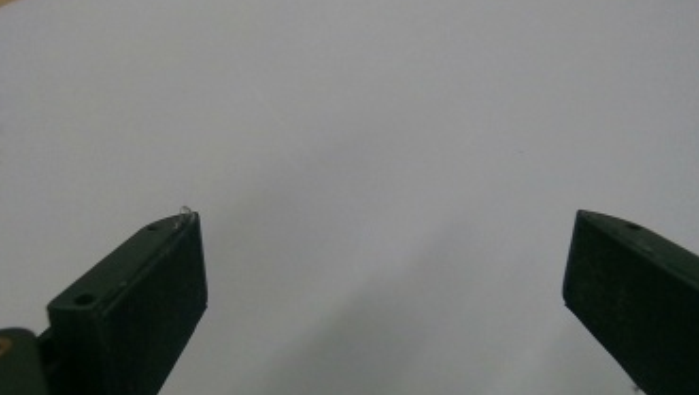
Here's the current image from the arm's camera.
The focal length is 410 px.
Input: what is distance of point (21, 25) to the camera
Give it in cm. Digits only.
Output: 27.6
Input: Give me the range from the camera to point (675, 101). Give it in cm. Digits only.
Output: 19.4
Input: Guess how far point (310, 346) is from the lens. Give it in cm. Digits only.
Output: 14.0
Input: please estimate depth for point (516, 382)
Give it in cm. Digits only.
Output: 13.0
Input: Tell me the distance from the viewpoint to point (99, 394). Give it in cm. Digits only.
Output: 5.9
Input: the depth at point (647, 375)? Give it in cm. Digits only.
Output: 7.7
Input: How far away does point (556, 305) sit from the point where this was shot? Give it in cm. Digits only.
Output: 14.3
